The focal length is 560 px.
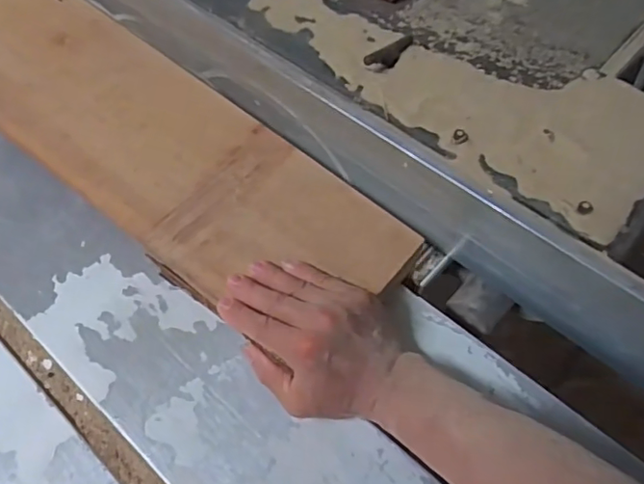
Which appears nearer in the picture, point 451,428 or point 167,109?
point 451,428

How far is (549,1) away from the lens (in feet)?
2.385

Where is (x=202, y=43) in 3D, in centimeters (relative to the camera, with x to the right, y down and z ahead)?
(-12.4, -20.3, 57.6)

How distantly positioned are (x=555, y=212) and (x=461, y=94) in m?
0.150

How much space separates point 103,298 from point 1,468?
0.151 m

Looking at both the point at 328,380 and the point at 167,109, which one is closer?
the point at 328,380

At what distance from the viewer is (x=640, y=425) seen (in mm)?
1163

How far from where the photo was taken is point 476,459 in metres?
0.339

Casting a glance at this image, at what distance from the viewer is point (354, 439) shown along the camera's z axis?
421mm

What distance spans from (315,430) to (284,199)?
0.195 m

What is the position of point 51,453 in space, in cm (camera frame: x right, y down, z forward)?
(-20.5, 16.0, 40.8)

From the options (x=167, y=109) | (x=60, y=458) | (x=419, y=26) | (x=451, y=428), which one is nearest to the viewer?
(x=451, y=428)

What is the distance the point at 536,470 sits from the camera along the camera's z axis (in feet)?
1.023

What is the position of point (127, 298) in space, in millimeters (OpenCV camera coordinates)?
(-171, 50, 481)

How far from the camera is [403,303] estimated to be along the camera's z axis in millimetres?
488

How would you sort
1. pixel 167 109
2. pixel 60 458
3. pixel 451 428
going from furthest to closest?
pixel 167 109
pixel 60 458
pixel 451 428

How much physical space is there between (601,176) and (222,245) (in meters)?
0.325

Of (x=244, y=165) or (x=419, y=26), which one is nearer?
(x=244, y=165)

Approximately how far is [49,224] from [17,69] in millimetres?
188

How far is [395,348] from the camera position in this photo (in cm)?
42.5

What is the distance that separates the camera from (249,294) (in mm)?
428

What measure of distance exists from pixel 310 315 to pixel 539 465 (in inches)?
6.72

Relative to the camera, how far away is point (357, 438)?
42.2 centimetres
